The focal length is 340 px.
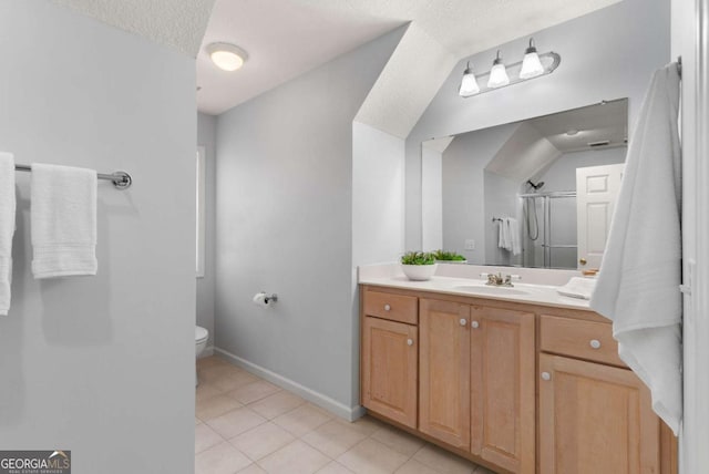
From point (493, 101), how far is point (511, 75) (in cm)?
17

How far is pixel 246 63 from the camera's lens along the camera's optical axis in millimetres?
2406

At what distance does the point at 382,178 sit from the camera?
2.50 metres

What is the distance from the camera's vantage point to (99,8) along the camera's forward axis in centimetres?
107

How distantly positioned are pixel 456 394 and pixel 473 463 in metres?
0.38

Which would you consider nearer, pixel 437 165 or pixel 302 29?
pixel 302 29

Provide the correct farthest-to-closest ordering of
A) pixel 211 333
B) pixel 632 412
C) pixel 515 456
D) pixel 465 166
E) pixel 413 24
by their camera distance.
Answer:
pixel 211 333 > pixel 465 166 > pixel 413 24 > pixel 515 456 > pixel 632 412

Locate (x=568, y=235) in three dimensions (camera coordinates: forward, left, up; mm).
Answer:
(2008, -1264, 10)

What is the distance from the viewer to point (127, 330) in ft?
3.79

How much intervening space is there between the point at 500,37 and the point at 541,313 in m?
1.70

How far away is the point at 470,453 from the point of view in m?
1.76

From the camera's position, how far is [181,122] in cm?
127

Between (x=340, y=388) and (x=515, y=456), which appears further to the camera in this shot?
(x=340, y=388)

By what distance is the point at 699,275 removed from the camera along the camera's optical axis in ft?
2.05

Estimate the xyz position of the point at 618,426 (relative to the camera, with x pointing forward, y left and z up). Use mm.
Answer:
(1319, -1024, -736)

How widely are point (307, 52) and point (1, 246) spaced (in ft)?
6.56

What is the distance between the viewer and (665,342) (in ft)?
2.65

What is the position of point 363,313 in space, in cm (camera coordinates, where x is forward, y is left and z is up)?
(227, -6, -51)

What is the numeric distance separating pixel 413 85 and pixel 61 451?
8.15 ft

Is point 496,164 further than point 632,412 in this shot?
Yes

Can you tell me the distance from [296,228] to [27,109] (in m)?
1.73

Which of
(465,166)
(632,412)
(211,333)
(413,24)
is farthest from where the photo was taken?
(211,333)

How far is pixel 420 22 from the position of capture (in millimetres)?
1975
